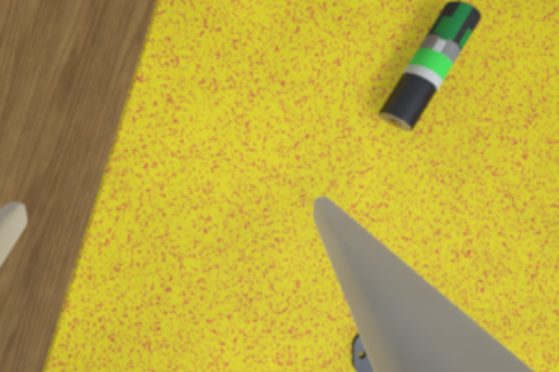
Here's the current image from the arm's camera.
Operator: Report the horizontal and vertical correction that brings the gripper in line with the battery located at (430, 65). Use centimetres. Use signs: + is right and down.
Robot: 11.7, -1.3
Operator: Which way and how far, horizontally and vertically, to line the fingers up with the spot at pixel (550, 5) (centimetres)? Positive means right and down.
Robot: 19.2, -3.8
Operator: In the eye-in-hand camera, how far vertically is the spot at pixel (288, 83) from the gripper's approach line (centimetres)? Use signs: + is down.
Robot: -0.2
Operator: Lateral shift needed to align the end effector with the spot at pixel (288, 83) (centimetres)? Positive means right.
Robot: 5.1
Operator: From the wrist camera, does the spot at pixel (452, 92) show up left or right of the gripper?
Robot: right
